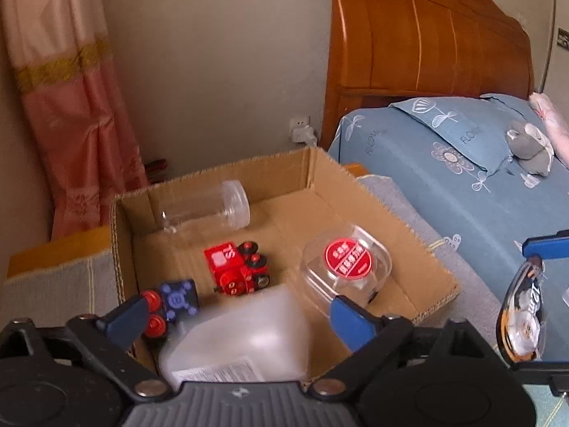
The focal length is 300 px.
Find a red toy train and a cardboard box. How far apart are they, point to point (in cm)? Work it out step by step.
Red toy train: pixel (238, 268), depth ≈ 26.5 cm
Cardboard box: pixel (301, 194), depth ≈ 39.5 cm
Gap in the image plane ≈ 11.4 cm
Depth gap = 39.5 − 26.5 = 13.0 cm
Total distance = √(gap in the image plane² + depth gap²) = √(11.4² + 13.0²) = 17.3 cm
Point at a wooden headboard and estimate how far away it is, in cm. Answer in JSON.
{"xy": [414, 29], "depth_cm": 80.2}
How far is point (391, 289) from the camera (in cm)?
26.8
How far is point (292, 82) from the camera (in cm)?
100.4
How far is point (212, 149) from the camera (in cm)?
108.0
